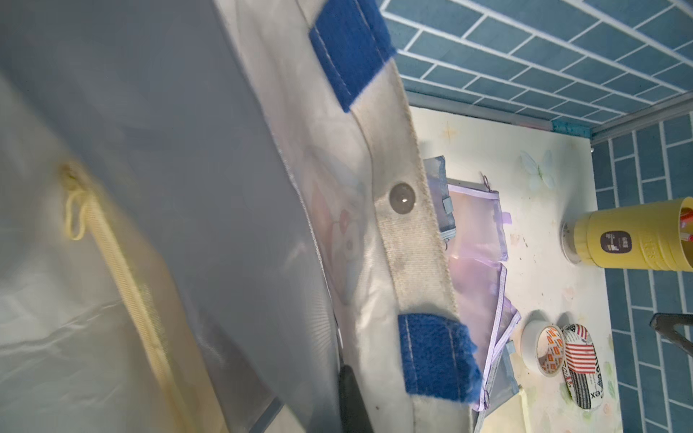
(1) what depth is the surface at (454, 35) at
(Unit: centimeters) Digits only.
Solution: 30.6
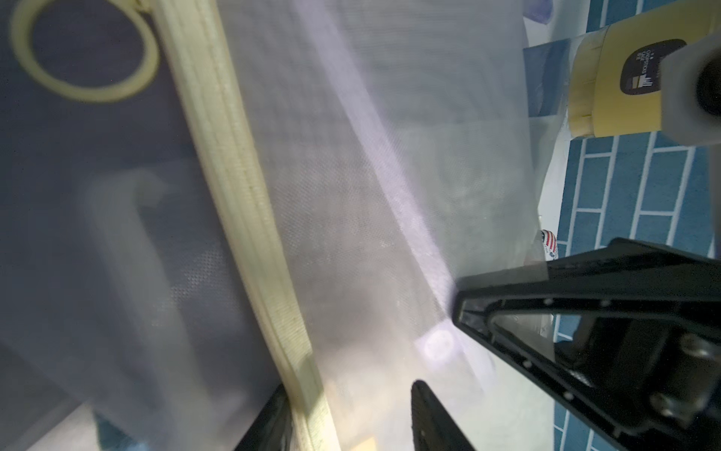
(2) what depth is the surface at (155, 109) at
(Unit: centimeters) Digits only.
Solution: 7.6
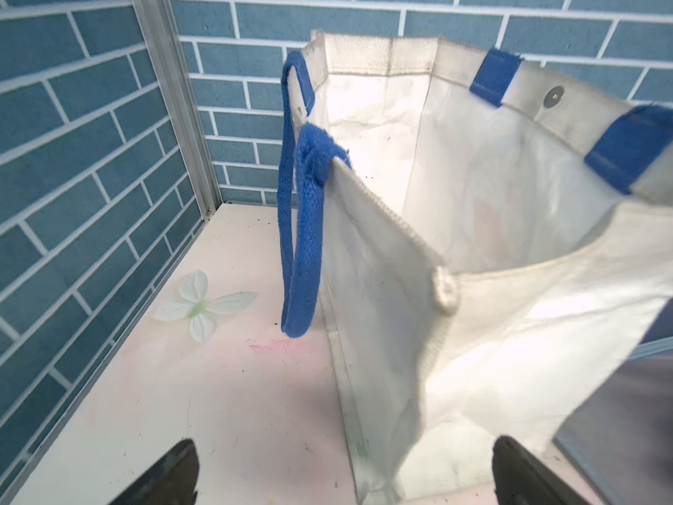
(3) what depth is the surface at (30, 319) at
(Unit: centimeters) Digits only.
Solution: 29.1
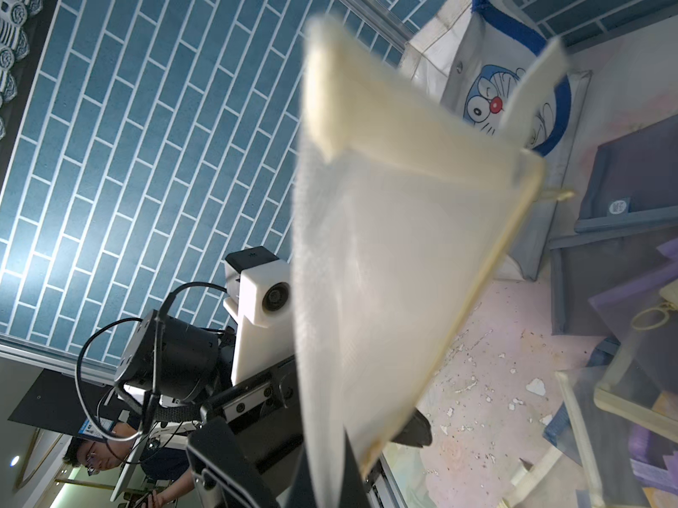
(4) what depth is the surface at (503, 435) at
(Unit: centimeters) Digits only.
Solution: 35.6
